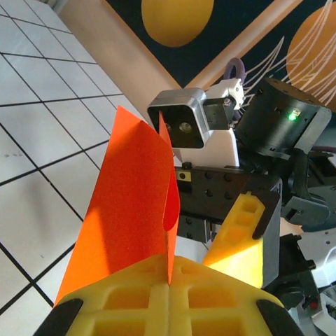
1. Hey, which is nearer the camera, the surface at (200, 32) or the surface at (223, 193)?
surface at (223, 193)
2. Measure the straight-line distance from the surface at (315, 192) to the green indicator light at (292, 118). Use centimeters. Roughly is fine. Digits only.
8
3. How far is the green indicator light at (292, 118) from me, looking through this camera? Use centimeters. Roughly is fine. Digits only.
24
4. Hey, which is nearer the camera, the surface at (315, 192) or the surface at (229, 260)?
surface at (229, 260)
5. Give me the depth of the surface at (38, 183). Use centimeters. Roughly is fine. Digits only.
32
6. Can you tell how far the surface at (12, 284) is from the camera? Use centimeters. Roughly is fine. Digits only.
23
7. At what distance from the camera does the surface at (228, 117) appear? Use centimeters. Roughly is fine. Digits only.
19
